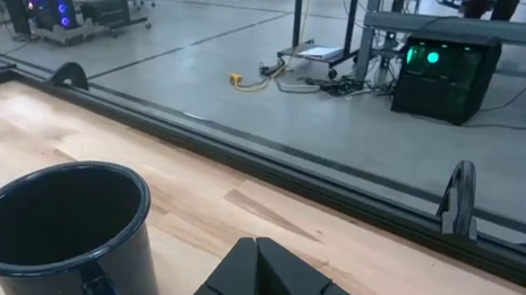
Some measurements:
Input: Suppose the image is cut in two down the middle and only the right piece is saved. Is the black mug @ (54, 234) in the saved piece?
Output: no
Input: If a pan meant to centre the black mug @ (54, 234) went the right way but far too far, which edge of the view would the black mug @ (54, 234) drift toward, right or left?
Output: right
